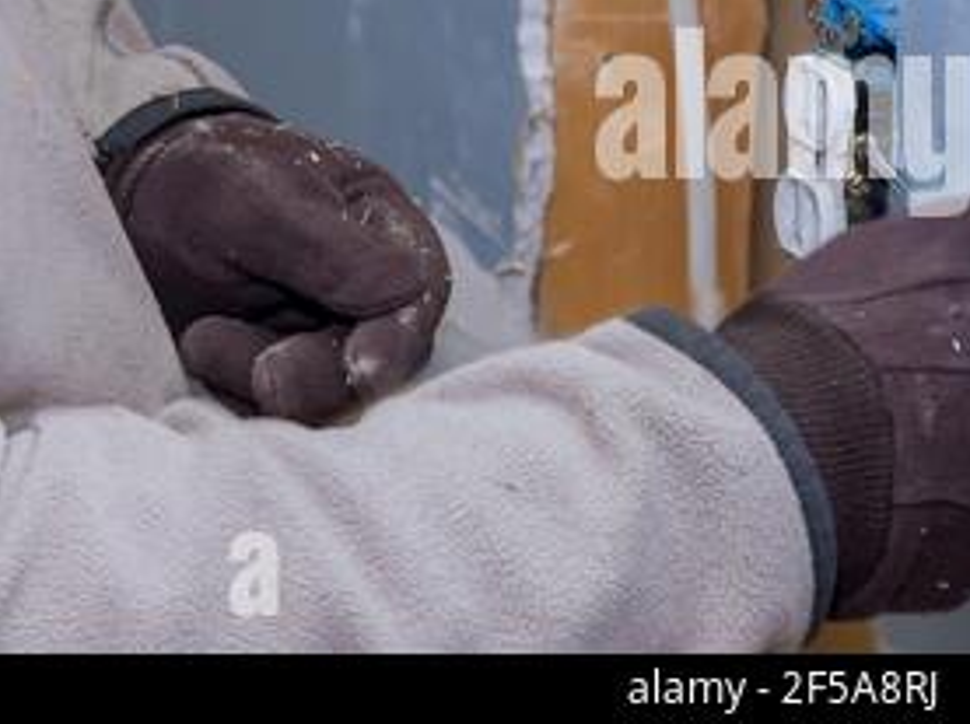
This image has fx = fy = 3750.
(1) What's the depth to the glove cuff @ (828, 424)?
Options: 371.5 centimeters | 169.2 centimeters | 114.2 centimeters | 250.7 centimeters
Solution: 114.2 centimeters
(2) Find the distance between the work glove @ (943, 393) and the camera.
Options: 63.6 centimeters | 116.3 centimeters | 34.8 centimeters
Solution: 116.3 centimeters
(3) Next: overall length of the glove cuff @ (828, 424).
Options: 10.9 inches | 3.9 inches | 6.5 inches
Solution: 3.9 inches
